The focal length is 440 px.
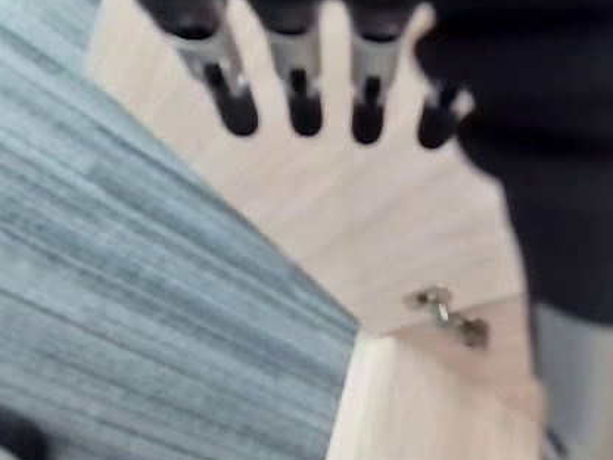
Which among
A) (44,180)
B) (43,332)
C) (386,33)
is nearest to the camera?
(386,33)

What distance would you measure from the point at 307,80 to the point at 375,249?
308mm

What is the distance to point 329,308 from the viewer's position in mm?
580

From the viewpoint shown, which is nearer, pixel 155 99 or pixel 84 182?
pixel 155 99

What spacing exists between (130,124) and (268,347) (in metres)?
0.294

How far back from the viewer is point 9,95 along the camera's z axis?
0.474m

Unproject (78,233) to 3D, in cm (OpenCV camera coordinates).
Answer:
(-21.5, 0.3, 46.0)

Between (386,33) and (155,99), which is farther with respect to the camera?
(155,99)

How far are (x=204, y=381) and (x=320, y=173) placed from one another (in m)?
0.243

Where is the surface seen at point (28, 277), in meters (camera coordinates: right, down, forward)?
(-0.239, 0.041, 0.426)

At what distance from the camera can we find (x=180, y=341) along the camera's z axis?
47.2cm

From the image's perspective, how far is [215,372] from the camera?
0.478m

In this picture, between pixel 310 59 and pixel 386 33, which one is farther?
pixel 310 59

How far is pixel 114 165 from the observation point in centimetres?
50.2

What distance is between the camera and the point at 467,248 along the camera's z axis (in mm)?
372

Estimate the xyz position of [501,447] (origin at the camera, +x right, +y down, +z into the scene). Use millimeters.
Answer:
(251, 280, 554)

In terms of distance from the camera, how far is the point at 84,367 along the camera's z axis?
0.423 meters

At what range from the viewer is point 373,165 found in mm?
361

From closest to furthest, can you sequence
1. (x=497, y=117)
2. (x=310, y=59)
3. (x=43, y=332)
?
(x=497, y=117)
(x=310, y=59)
(x=43, y=332)

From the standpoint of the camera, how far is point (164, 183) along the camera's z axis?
52.5 centimetres

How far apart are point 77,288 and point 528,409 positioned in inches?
21.85

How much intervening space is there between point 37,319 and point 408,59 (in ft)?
1.226

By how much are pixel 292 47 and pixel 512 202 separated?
0.091m
